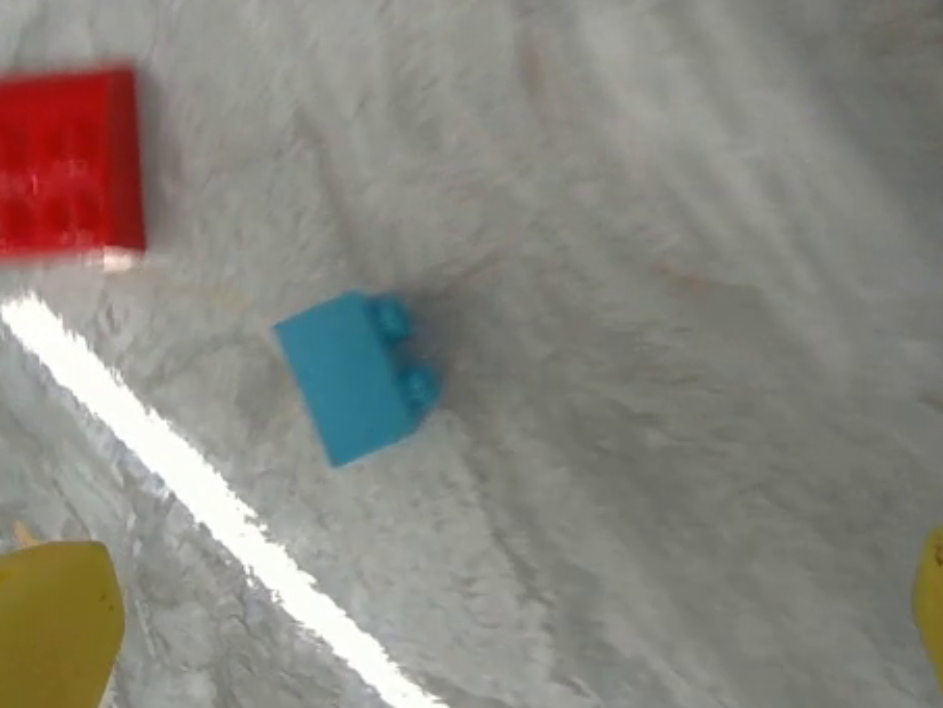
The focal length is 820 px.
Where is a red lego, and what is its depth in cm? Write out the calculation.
Location: (51, 142)
Endpoints: (46, 75), (56, 252)
Size in pixels = √((56 - 46)² + (252 - 75)²) = 177 px
Physical size ≈ 4.1 cm
Depth = focal length × physical size / size in pixels = 820 × 4.1 / 177 = 19.0 cm
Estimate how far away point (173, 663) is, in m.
0.19
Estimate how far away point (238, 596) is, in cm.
19.2
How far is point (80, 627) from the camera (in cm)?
8.7
